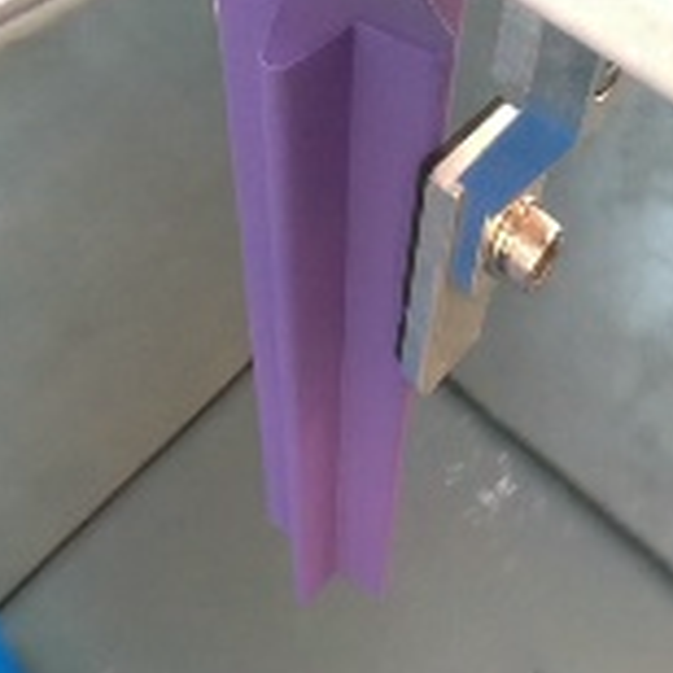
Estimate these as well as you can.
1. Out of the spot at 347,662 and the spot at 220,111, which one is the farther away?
Looks like the spot at 220,111.
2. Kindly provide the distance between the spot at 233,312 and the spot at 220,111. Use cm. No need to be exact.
Estimated: 11 centimetres.
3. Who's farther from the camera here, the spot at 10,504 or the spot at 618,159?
The more distant is the spot at 618,159.
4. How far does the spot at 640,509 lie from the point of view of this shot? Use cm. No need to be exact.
I'd estimate 43 centimetres.
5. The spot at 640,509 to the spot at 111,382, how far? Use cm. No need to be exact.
I'd say 34 centimetres.
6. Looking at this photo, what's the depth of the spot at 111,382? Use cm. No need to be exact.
43 centimetres, roughly.
